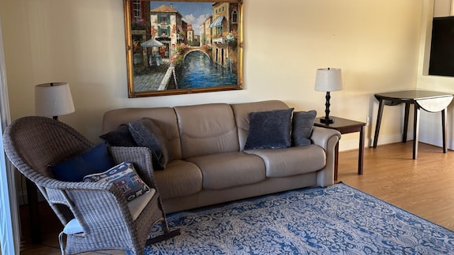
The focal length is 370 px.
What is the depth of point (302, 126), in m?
3.740
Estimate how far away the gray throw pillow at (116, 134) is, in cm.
308.2
